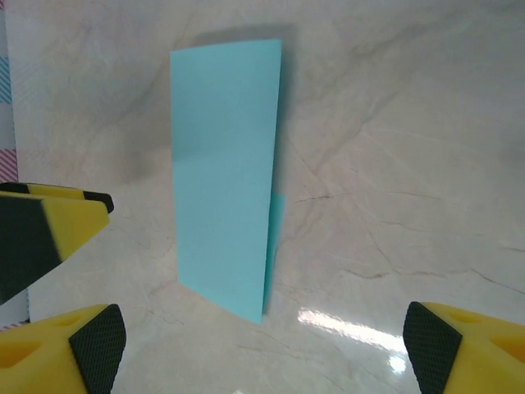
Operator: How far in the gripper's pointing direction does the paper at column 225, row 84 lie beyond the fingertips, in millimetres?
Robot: Around 172 millimetres to go.
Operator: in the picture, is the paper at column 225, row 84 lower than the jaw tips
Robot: No.
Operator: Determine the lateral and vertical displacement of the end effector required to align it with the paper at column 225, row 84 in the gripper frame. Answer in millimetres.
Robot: Move 26 millimetres to the left and 44 millimetres up.
